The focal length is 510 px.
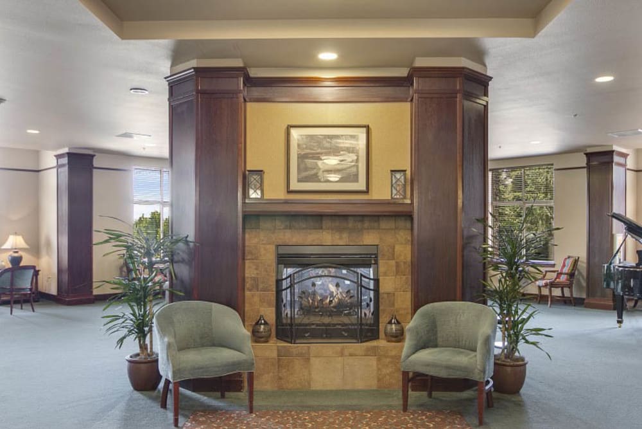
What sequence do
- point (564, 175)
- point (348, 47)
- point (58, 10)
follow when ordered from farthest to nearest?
point (564, 175) → point (348, 47) → point (58, 10)

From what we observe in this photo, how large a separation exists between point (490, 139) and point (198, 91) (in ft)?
17.7

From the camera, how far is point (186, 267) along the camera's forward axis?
4.38m

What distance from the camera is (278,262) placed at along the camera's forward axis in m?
4.59

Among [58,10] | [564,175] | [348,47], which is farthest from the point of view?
[564,175]

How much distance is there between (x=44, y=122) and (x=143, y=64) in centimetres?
325

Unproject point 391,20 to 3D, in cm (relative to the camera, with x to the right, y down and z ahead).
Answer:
(53, -145, 382)

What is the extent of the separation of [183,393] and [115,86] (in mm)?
2995

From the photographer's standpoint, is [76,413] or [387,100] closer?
[76,413]

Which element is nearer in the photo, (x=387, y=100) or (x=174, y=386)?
(x=174, y=386)

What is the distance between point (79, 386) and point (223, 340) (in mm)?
1500

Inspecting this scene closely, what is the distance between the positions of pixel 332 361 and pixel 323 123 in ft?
6.80

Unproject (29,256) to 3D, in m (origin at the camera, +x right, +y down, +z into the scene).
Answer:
(-5.45, 0.79, 9.54)

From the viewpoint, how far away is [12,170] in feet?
30.7

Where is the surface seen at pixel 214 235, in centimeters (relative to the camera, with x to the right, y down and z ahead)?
(-91, 18, 433)

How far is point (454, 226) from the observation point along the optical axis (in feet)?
14.2

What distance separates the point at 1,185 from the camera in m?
9.23

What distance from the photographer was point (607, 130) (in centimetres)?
741

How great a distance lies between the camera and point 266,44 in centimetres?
394

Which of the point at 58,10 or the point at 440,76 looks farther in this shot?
the point at 440,76

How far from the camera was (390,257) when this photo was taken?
4578 mm

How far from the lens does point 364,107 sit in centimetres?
460

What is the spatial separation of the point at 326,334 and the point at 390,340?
1.84 feet
